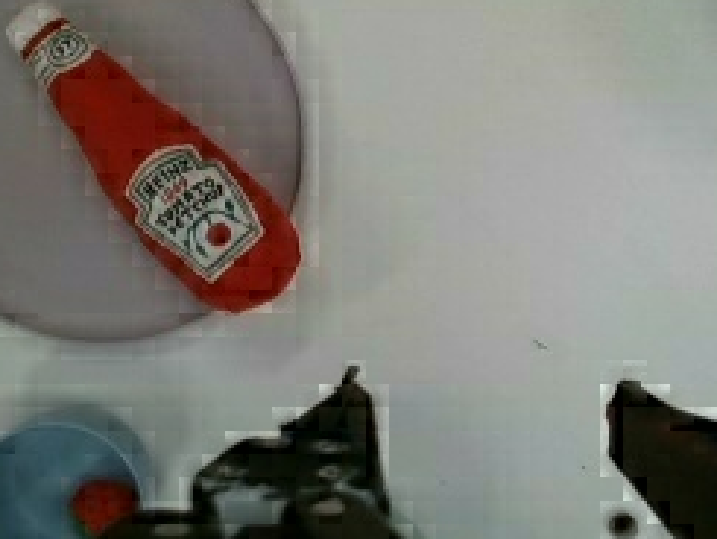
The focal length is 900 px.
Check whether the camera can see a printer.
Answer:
No
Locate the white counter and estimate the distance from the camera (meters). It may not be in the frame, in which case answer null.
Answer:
(566, 180), 0.565 meters
